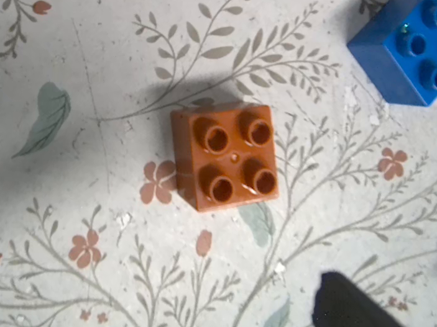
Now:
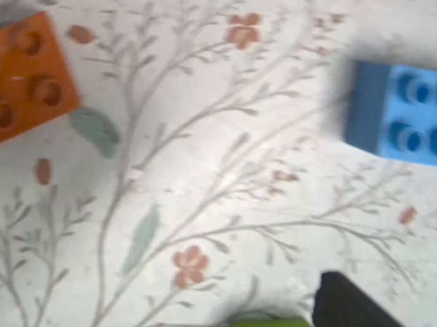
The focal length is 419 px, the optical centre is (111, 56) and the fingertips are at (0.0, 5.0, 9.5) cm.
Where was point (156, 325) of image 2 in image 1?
out of view
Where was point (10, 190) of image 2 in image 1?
[171, 253]
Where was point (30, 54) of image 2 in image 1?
[253, 142]
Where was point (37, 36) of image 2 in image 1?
[263, 129]
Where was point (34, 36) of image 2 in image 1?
[260, 128]
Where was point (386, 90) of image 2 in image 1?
out of view
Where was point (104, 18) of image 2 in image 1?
[286, 120]
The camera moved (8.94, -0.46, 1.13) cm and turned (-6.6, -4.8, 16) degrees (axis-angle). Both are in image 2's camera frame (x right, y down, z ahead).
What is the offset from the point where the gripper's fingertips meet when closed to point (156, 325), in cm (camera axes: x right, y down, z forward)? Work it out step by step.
In image 1: out of view, so can't triangulate
Depth ≈ 16.1 cm
Right of the camera ≈ 1.7 cm
Down from the camera ≈ 9.7 cm
Offset = (right, down, depth) - fingertips = (1.7, 9.7, 16.1) - (0.0, 5.0, 9.5) = (1.7, 4.7, 6.6) cm
Is that point where the fingertips would close? no
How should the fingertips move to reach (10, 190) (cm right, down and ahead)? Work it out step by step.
In image 1: (171, 253)
Lens distortion: small
Without the rotation = (171, 253) rotated by (6.6, 4.8, -16) degrees = (248, 173)
Parallax in x = 248 - 10 = 238 px
Pixels from centre = 248 - 111 = 137 px
Depth = (focal length · move right - pixels from centre · move ahead) / parallax = (419 · 8.94 - 137 · 1.13) / 238 = (3745.86 - 154.81) / 238 = 3591.05 / 238 = 15.1 cm
Right of the camera ≈ -3.7 cm
Down from the camera ≈ 4.5 cm
Offset = (right, down, depth) - fingertips = (-3.7, 4.5, 15.1) - (0.0, 5.0, 9.5) = (-3.7, -0.5, 5.6) cm
Is that point where the fingertips would close? no
